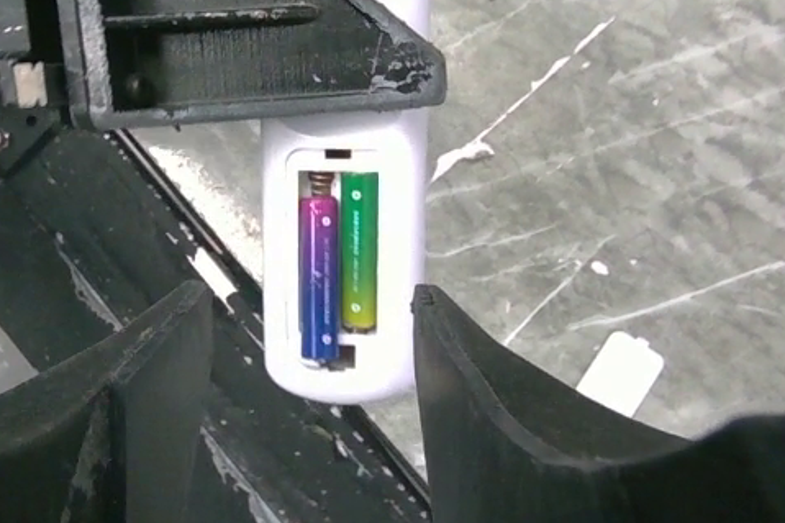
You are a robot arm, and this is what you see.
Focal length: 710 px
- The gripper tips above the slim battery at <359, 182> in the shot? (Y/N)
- N.
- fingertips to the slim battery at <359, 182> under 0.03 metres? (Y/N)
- N.
